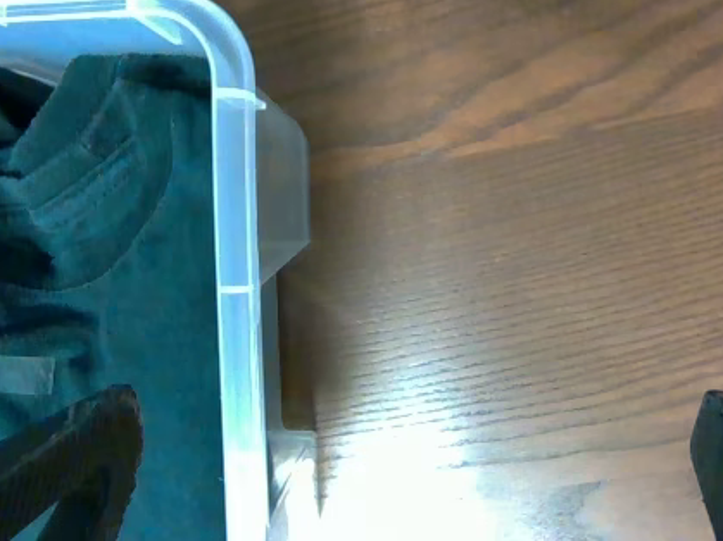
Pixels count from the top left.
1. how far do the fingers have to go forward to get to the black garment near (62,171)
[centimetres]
10.3 cm.
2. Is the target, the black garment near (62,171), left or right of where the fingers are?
Left.
